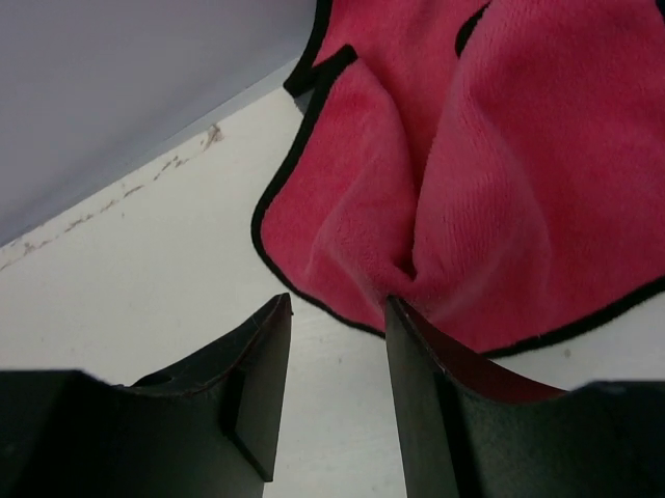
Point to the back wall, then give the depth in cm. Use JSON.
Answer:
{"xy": [125, 74], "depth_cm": 22.2}

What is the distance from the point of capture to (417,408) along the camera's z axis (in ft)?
0.300

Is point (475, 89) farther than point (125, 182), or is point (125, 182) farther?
point (125, 182)

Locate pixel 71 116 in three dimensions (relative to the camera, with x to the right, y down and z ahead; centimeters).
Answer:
(-16.2, -8.3, 24.2)

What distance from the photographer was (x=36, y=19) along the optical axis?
0.176 m

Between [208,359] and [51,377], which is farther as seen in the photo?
[208,359]

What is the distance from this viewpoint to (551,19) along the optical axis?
0.129 metres

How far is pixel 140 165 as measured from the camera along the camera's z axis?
29.5 centimetres

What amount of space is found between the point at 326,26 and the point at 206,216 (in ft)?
0.449

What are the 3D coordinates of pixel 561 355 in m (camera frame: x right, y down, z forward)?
(0.101, 0.046, 0.185)

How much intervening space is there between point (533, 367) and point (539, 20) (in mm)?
144

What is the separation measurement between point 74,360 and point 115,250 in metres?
0.104

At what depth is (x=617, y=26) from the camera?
0.441ft

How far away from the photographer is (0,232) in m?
0.361

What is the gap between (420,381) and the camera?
0.089 meters

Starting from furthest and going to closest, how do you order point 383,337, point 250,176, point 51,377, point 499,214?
point 250,176, point 383,337, point 499,214, point 51,377

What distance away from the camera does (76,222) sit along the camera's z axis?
326 millimetres

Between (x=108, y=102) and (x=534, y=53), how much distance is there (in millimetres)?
230
